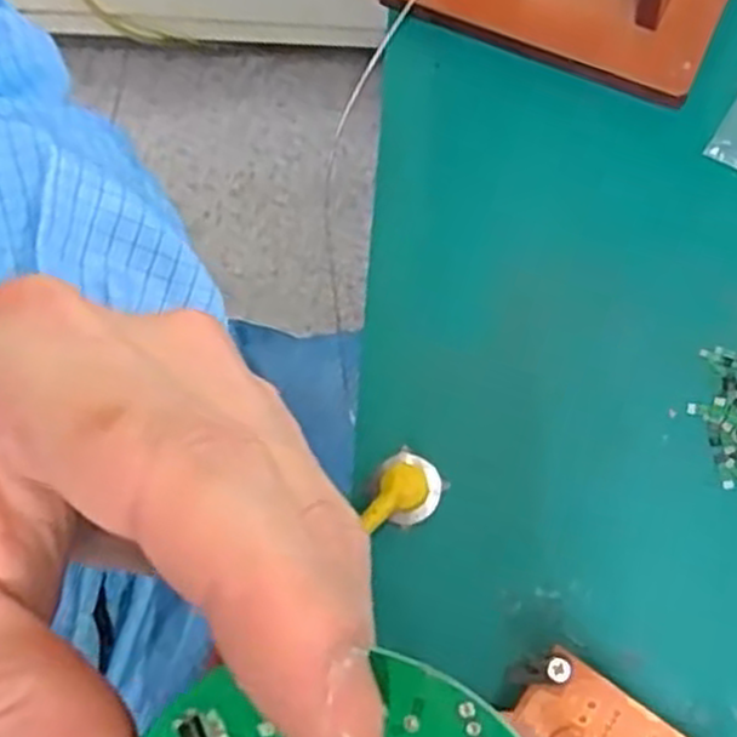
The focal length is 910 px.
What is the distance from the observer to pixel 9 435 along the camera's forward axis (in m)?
0.133

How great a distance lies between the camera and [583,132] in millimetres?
362

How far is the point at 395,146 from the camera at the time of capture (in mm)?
376

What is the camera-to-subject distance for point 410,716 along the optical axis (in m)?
0.116

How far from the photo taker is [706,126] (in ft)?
1.155

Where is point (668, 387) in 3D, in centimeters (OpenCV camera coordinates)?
(11.1, 0.7, 32.1)

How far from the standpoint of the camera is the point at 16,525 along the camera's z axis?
151mm

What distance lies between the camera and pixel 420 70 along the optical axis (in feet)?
1.265

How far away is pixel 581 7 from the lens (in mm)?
388

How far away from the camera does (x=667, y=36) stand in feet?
1.191
